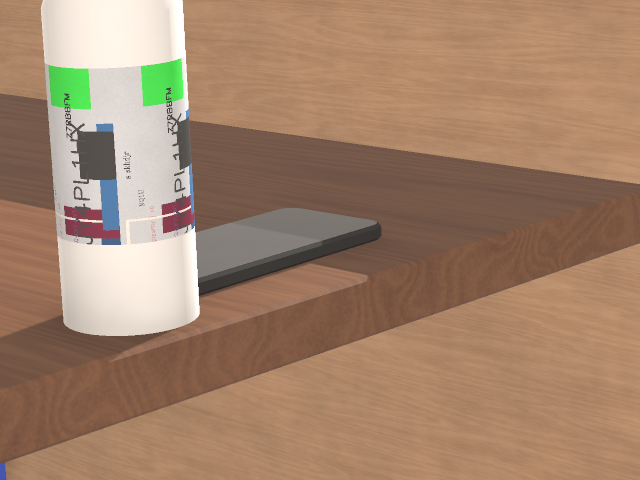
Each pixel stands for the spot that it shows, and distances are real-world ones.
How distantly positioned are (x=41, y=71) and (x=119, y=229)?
1.069 meters

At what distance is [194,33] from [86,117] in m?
0.893

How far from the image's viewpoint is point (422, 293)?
904mm

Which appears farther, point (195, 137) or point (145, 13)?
point (195, 137)

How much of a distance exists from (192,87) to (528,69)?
0.383m

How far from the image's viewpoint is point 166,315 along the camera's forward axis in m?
0.798

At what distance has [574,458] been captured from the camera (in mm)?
1447

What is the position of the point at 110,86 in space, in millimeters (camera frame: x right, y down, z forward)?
(-86, -63, 768)

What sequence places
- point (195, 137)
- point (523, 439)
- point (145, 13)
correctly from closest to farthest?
point (145, 13), point (195, 137), point (523, 439)

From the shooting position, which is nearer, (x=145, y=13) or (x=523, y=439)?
(x=145, y=13)

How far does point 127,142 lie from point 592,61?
0.656 m

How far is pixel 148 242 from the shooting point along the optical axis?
0.787 metres

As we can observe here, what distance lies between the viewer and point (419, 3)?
146.5 cm

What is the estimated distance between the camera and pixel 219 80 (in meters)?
1.645

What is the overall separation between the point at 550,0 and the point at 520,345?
27.4 cm

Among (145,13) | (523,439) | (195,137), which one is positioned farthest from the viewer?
(523,439)

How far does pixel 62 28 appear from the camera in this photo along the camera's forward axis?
2.522 ft

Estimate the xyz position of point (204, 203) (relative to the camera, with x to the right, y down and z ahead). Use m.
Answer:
(-0.065, -0.020, 1.041)

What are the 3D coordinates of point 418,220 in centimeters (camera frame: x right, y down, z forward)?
(5.2, -1.0, 98.1)

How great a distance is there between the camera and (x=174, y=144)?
0.787 meters

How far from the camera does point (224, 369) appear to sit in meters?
0.813

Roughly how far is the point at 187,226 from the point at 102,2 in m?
0.105

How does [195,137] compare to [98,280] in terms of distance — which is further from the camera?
[195,137]
